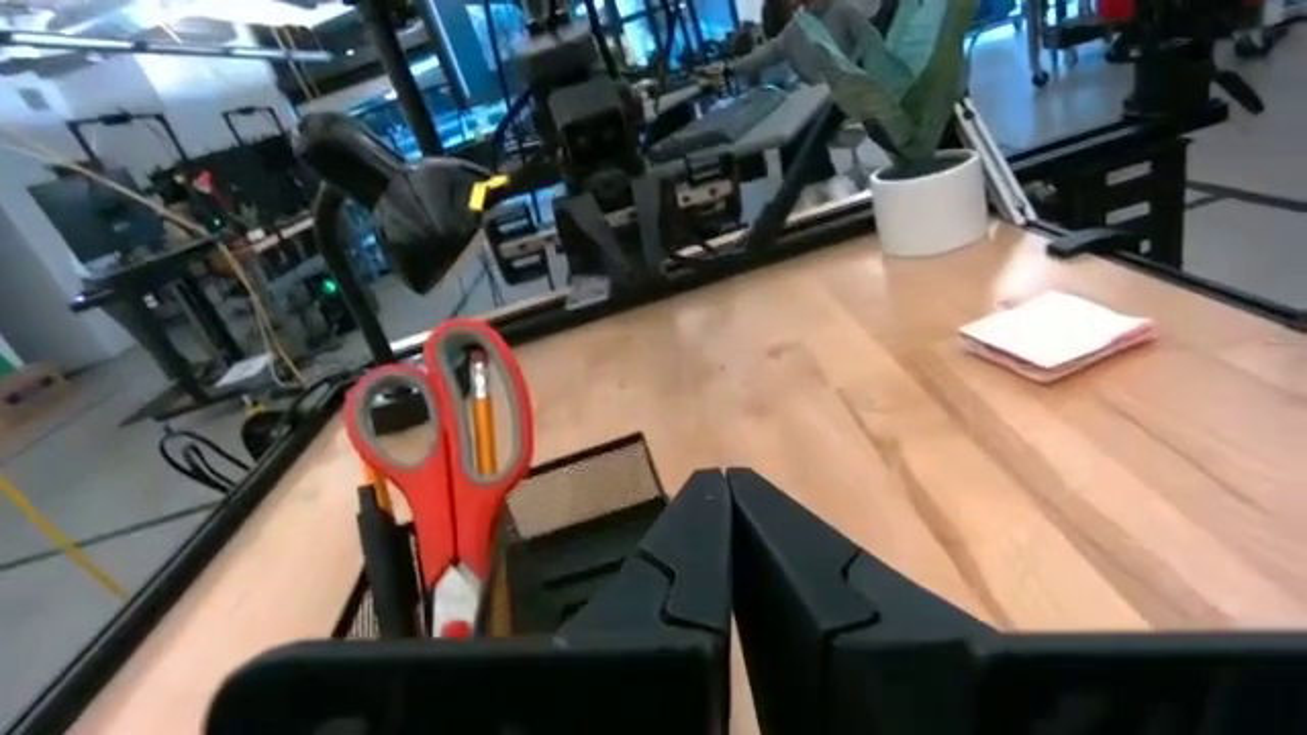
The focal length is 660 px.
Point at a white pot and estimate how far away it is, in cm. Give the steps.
Position in the image: (932, 213)
Opposite edges: (926, 174), (939, 253)
Size in pixels = √((939 − 926)² + (253 − 174)²) = 80 px
Physical size ≈ 7.2 cm
Distance from the camera = focal length × physical size ÷ size in pixels = 660 × 7.2 ÷ 80 = 59.4 cm
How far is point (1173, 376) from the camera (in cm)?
35.5
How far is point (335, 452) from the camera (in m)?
0.636
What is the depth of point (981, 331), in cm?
43.5
